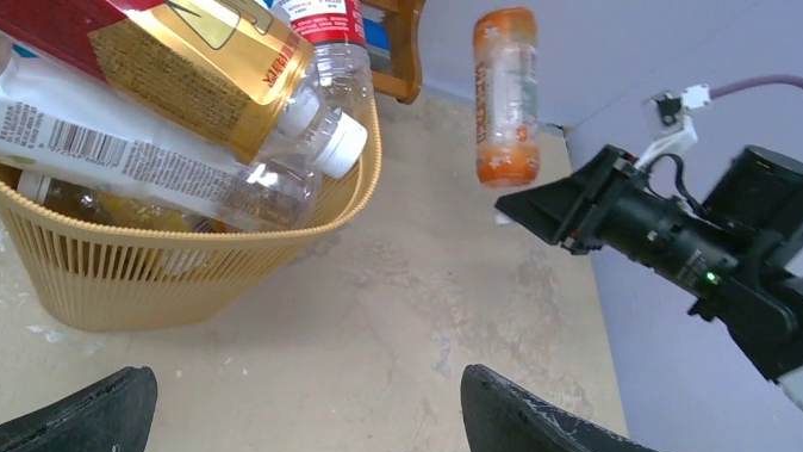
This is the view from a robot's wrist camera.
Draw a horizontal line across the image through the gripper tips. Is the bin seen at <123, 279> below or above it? Above.
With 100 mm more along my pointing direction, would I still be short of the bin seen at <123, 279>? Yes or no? Yes.
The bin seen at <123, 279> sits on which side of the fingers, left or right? Left.
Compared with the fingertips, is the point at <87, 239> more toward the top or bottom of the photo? Top.
